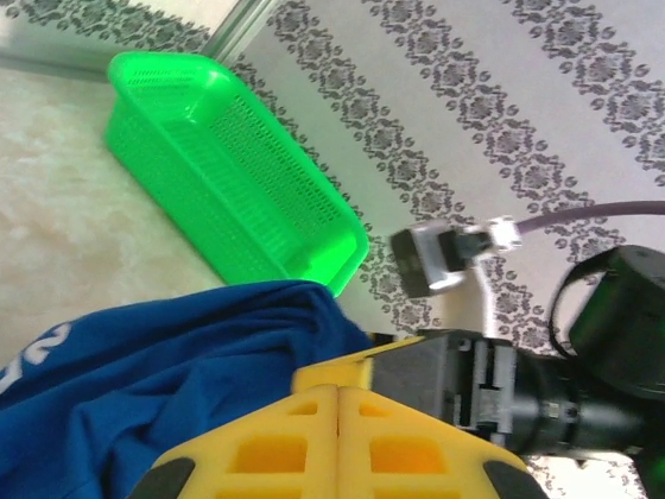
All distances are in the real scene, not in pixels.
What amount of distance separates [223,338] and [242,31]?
62.9cm

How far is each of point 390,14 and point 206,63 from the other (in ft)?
0.89

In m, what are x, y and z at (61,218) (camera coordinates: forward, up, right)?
(0.460, 0.031, -0.269)

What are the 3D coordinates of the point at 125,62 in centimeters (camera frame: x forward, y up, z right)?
(51.7, 21.0, -23.2)

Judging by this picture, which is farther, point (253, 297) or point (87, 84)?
point (87, 84)

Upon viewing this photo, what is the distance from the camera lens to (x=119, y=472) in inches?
9.35

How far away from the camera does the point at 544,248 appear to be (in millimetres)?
625

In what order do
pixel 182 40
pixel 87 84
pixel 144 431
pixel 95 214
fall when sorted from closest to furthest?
1. pixel 144 431
2. pixel 95 214
3. pixel 87 84
4. pixel 182 40

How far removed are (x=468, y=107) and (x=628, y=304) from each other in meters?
0.47

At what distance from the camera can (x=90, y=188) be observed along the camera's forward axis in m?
0.51

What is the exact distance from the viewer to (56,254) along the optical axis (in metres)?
0.43

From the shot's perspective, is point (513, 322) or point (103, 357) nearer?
point (103, 357)

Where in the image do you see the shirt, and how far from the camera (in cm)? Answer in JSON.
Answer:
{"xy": [140, 391], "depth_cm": 25.1}

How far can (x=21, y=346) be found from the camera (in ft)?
1.20

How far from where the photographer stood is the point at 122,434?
0.24 metres

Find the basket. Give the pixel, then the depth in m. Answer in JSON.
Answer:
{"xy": [223, 177], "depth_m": 0.699}

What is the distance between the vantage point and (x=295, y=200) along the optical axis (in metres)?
0.74

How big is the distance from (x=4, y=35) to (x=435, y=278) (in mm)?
581

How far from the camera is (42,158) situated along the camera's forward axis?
484 mm
